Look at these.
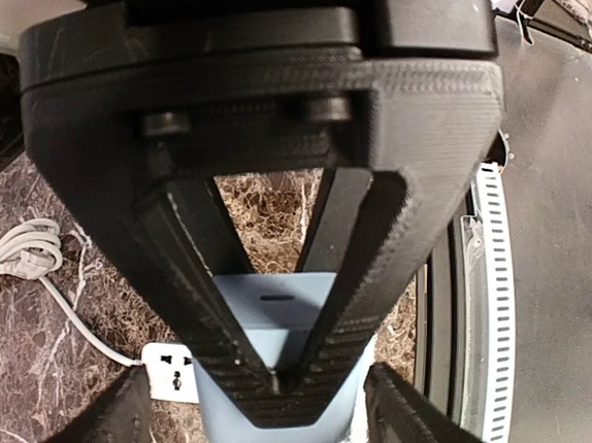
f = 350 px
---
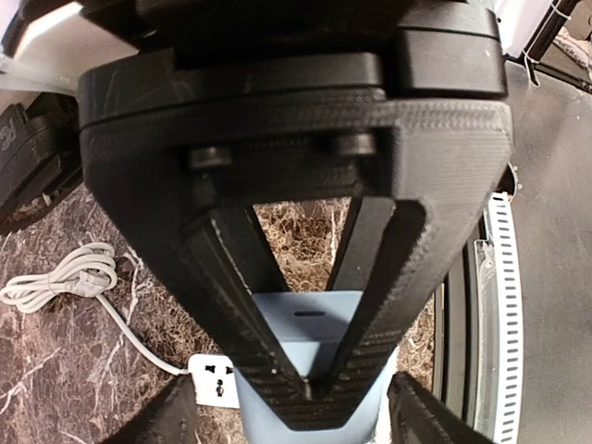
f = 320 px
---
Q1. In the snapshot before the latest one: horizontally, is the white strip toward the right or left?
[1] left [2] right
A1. [2]

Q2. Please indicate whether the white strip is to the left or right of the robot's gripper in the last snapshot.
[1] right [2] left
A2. [1]

